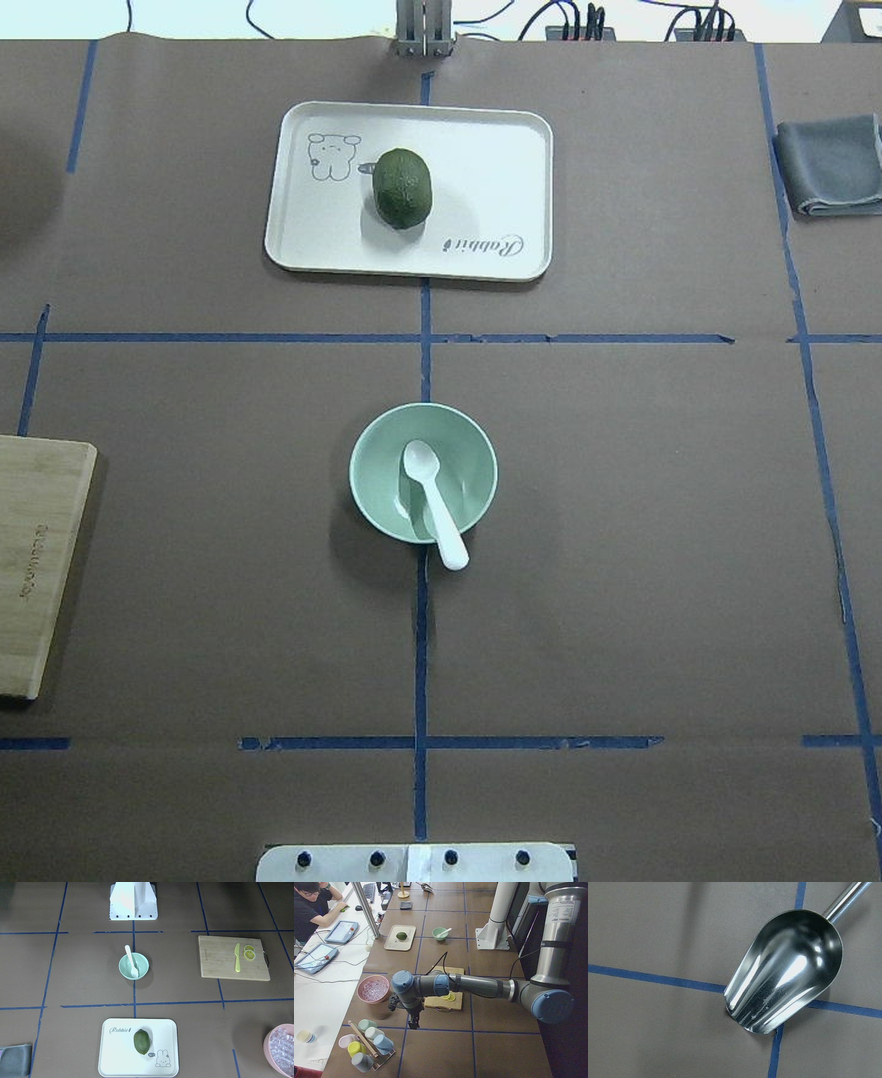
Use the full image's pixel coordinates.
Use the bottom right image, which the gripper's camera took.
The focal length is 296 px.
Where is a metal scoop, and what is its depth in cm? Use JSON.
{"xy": [784, 981], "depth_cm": 33.9}
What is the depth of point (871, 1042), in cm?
35.1
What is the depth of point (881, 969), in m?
0.360
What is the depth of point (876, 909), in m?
0.367
